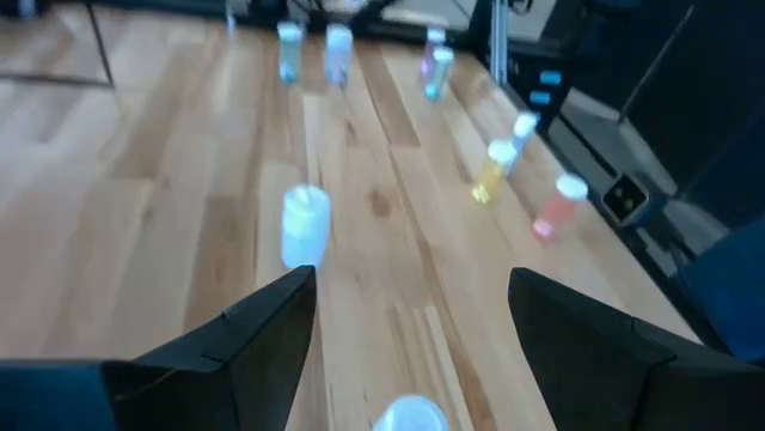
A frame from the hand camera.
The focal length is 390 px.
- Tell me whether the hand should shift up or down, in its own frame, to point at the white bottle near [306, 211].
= down
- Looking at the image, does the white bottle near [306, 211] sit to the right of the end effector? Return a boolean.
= False
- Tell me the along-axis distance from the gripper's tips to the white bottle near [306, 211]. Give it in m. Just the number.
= 0.149
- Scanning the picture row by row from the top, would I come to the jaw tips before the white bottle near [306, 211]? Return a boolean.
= False
